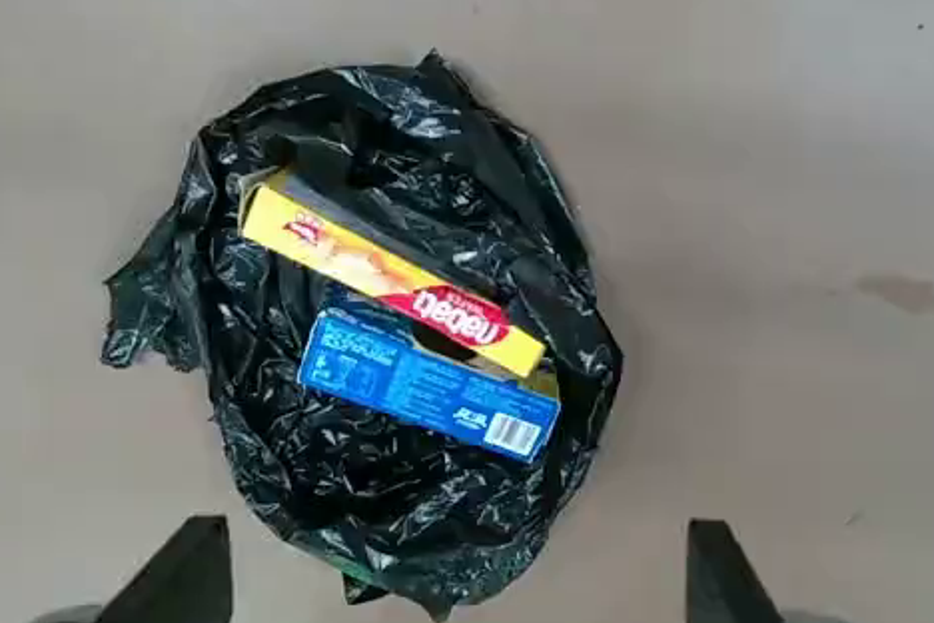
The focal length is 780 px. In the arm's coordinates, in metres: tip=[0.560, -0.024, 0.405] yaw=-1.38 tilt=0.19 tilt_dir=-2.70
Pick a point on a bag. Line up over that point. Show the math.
Bag: pixel (432, 520)
Going straight down, the gripper lands at: (473, 193)
Offset right in the picture ≈ -0.034 m
Offset up in the picture ≈ -0.247 m
Picture right, in the arm's axes = (cos(yaw), sin(yaw)) = (cos(-1.38), sin(-1.38)) = (0.190, -0.982)
Picture up, in the arm's axes = (-sin(yaw), cos(yaw)) = (0.982, 0.190)
Move = offset right × picture right + offset up × picture up = -0.034 × (0.190, -0.982) + (-0.247) × (0.982, 0.190) = (-0.249, -0.014) m
New position = tip + move = (0.560, -0.024) + (-0.249, -0.014) = (0.311, -0.038) m
Distance to move = √((-0.249)² + (-0.014)²) = 0.249 m
Lined up already (within 0.02 m)? 0.249 ≥ 0.02, so no
